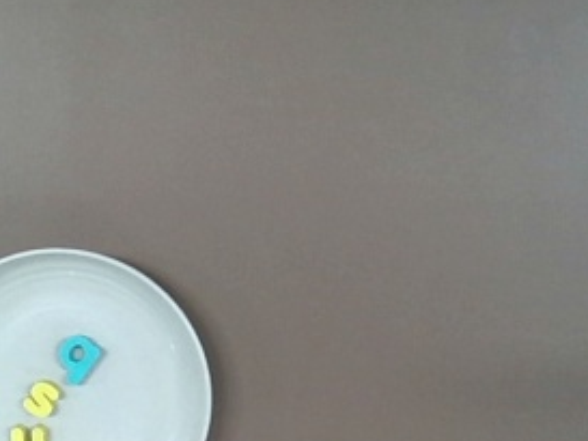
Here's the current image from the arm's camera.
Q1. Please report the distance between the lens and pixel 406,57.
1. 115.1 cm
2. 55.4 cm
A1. 2.

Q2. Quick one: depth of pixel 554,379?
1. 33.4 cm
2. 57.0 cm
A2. 2.

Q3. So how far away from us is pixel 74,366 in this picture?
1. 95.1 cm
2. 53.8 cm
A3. 2.

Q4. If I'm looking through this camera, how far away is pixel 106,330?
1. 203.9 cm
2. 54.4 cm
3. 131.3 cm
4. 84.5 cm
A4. 2.

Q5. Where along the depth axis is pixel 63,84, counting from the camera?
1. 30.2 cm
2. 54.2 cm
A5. 2.

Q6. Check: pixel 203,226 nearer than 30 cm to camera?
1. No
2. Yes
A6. 1.

